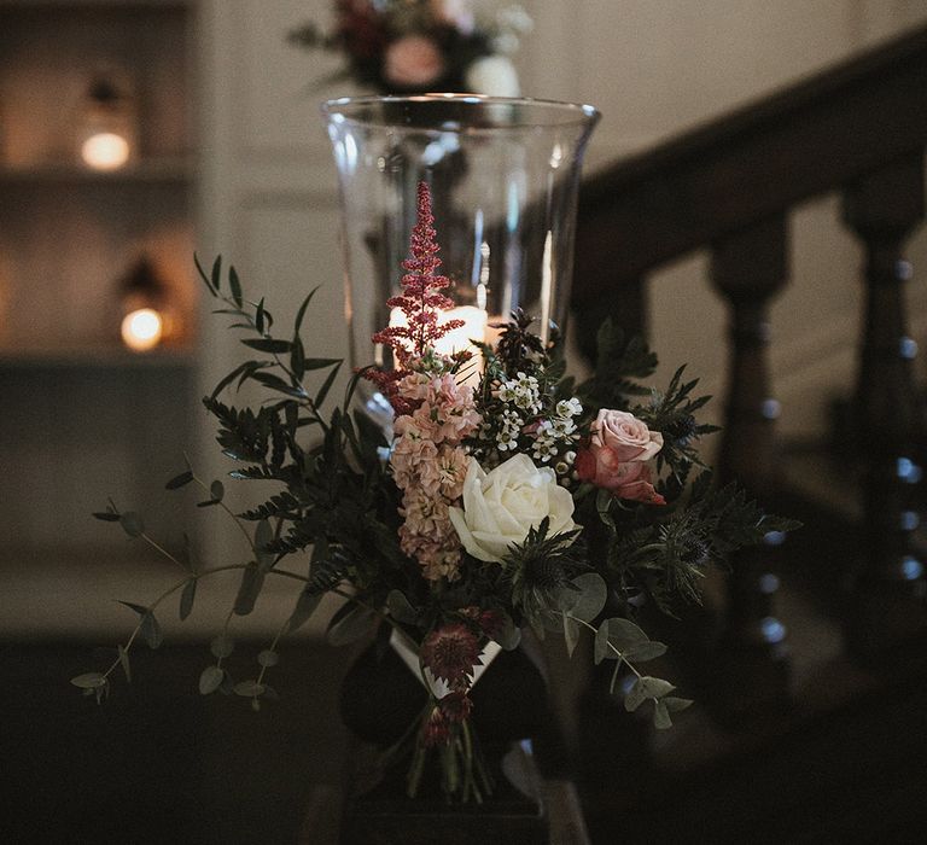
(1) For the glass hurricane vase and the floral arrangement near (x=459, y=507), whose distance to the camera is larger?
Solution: The glass hurricane vase
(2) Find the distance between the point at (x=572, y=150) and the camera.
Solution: 139 cm
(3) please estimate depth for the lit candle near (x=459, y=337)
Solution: 126 cm
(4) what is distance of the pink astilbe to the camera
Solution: 122 cm
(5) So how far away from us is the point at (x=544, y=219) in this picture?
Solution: 139 cm
